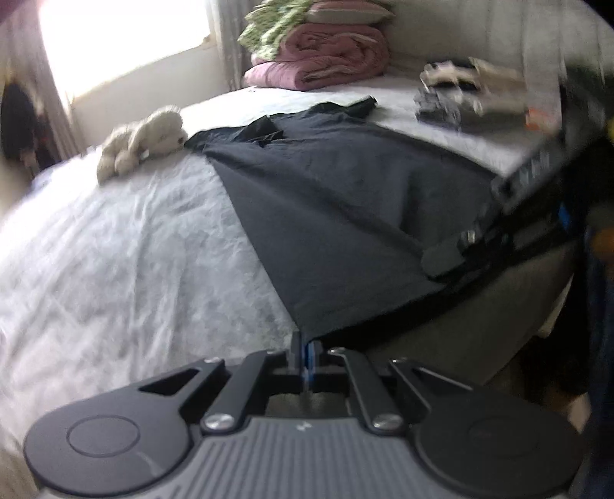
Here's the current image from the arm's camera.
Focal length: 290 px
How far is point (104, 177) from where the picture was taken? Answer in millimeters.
582mm

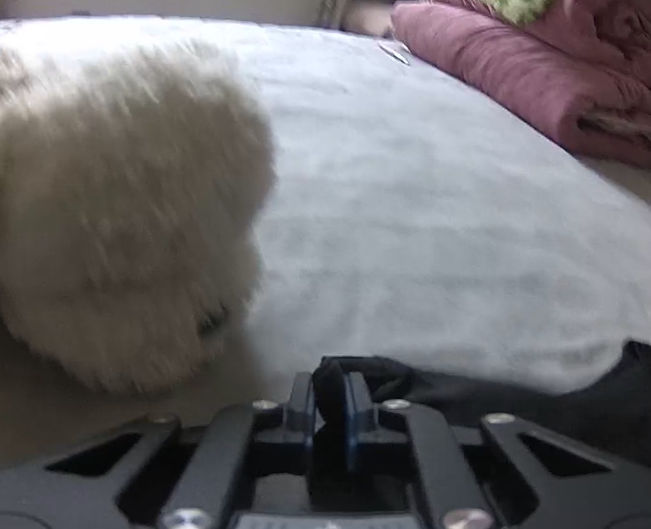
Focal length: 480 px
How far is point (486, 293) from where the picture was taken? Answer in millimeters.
272mm

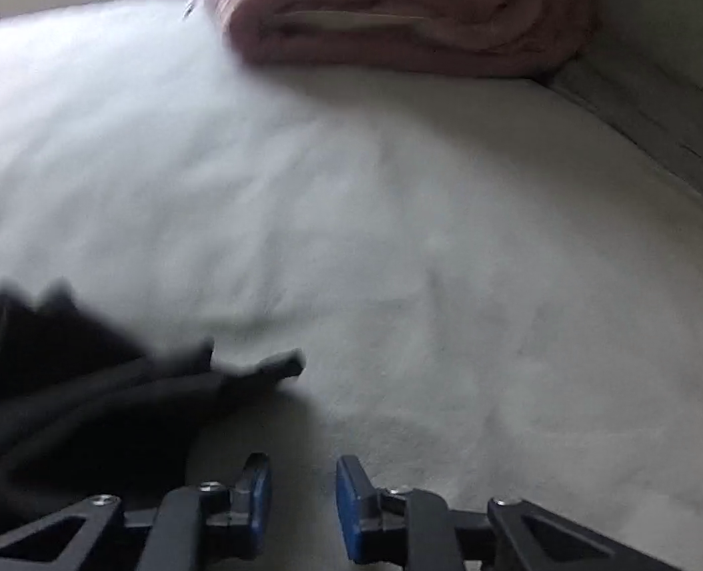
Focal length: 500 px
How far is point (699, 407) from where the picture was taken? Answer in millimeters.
211mm

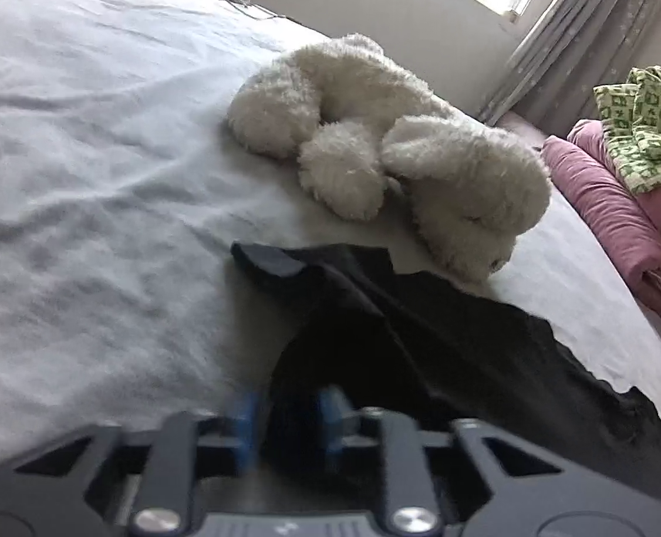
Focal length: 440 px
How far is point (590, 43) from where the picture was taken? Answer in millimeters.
1803mm

